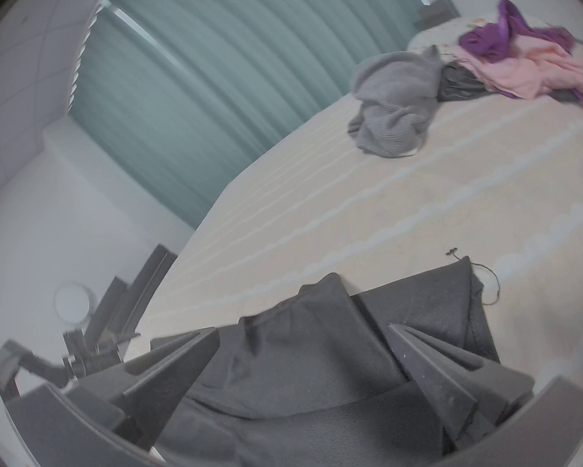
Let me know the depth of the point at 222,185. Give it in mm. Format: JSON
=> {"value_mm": 1860}
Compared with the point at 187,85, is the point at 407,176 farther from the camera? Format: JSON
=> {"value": false}
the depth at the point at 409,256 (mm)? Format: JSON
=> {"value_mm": 134}
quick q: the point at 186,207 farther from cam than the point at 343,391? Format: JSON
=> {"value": true}
